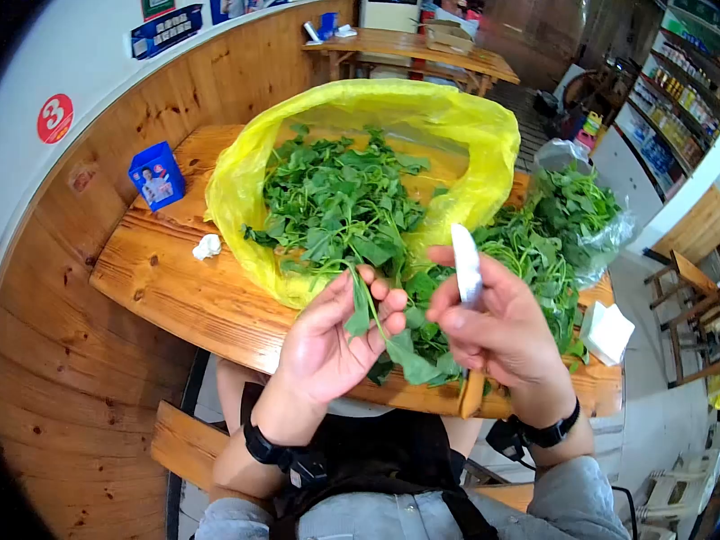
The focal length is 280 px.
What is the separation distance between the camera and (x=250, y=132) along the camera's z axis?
426 millimetres

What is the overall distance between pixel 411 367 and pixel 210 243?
1.396ft

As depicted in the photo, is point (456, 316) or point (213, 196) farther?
point (213, 196)

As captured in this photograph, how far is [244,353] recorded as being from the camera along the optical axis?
37.8 cm

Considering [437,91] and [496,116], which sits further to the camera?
[437,91]

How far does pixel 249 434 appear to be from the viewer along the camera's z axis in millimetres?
237

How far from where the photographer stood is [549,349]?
179 mm

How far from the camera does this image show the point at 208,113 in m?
0.764

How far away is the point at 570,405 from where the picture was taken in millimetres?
198

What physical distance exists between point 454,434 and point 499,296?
479 mm

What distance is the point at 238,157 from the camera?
43.8 cm

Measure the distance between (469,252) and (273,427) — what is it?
9.38 inches

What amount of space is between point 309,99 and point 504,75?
4.037 ft

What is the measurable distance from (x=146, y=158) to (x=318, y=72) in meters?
1.652

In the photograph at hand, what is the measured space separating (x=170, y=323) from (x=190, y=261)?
0.121m

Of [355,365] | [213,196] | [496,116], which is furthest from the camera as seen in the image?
[213,196]

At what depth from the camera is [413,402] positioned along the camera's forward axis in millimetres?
345

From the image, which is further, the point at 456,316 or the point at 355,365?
the point at 355,365

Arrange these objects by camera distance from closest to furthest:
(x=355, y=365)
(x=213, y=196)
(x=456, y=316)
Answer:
1. (x=456, y=316)
2. (x=355, y=365)
3. (x=213, y=196)

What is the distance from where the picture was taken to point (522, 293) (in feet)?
0.627

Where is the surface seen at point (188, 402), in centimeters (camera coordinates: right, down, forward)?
(-76.7, 57.8, 94.5)

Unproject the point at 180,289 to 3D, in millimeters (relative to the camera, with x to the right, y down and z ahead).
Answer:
(-323, 35, 419)

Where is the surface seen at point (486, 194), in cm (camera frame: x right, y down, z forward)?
(18.6, -11.3, 37.0)
